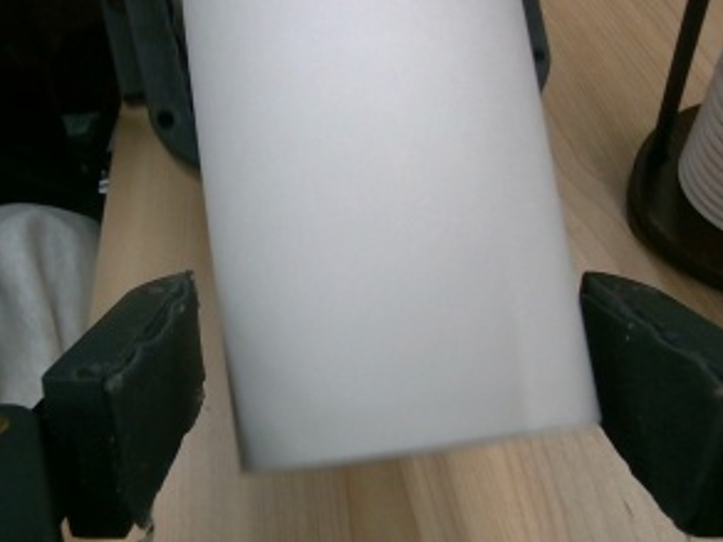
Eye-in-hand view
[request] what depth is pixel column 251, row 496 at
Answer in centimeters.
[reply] Looks like 20.2 cm.
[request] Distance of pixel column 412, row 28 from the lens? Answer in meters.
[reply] Roughly 0.092 m.
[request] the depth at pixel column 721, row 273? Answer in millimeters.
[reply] It's 206 mm away.
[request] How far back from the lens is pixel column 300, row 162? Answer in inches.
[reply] Looks like 3.6 in.
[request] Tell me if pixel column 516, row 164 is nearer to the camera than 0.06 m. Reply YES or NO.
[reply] NO.
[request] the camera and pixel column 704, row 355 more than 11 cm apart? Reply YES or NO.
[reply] NO.
